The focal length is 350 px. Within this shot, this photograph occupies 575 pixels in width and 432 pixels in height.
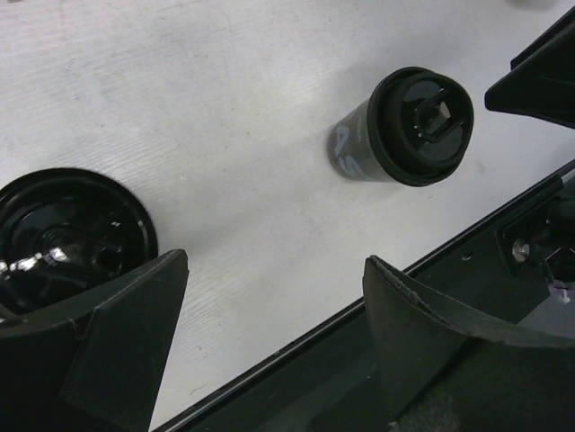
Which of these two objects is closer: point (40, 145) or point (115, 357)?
point (115, 357)

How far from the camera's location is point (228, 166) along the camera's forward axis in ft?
1.028

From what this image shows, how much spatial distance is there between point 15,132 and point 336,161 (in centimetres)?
26.6

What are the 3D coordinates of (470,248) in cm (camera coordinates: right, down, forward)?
(22.0, 3.4, 41.9)

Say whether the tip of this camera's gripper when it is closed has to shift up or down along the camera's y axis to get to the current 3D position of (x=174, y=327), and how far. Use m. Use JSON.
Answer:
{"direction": "down", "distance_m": 0.025}

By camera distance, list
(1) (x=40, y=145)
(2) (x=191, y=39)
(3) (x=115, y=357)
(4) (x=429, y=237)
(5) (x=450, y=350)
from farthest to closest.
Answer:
(4) (x=429, y=237) → (2) (x=191, y=39) → (1) (x=40, y=145) → (3) (x=115, y=357) → (5) (x=450, y=350)

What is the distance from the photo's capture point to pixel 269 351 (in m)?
0.329

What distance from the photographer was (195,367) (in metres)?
0.305

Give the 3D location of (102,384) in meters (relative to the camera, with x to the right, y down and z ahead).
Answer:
(-0.044, 0.039, 0.084)

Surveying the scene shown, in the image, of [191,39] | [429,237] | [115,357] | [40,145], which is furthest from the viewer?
[429,237]

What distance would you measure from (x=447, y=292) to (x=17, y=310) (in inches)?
15.72

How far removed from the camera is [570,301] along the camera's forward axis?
1.604 feet

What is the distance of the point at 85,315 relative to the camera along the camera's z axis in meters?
0.080

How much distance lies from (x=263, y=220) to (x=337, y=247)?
0.081 metres

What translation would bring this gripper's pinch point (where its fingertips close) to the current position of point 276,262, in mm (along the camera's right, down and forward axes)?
(-4, 22, 181)

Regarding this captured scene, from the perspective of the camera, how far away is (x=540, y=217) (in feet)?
1.476

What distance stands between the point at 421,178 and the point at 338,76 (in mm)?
153

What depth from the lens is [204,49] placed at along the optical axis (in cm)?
30.5

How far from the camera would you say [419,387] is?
8.6 centimetres

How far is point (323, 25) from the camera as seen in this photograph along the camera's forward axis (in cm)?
34.6

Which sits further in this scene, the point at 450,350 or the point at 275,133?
the point at 275,133

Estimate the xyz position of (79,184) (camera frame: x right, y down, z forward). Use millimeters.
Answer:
(-117, -20, 199)

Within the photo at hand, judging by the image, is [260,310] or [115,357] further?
[260,310]

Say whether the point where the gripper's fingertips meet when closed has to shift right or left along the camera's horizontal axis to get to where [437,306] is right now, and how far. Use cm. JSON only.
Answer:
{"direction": "right", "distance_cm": 4.3}

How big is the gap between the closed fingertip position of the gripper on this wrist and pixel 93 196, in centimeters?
12.6

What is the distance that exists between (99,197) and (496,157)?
43.8cm

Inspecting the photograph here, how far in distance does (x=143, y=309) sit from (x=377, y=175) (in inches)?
8.40
